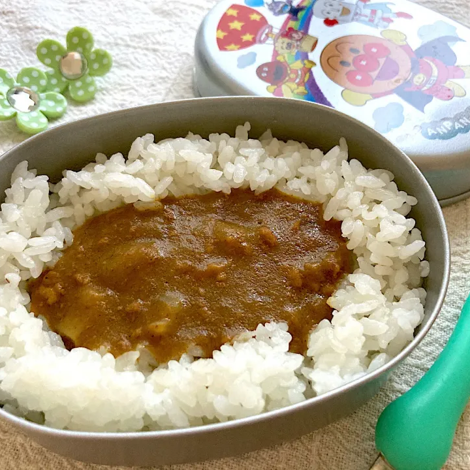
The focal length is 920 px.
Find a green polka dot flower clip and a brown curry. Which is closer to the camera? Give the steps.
Green polka dot flower clip: at (22, 98), depth: about 29.0 cm
Brown curry: at (194, 273), depth: about 23.8 cm
Comparison: 23.8 < 29.0
Closer to the camera: brown curry
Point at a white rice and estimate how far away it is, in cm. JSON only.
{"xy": [233, 367], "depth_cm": 22.1}
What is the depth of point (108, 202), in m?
0.253
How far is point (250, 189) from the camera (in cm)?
25.5
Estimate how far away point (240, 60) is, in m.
0.286
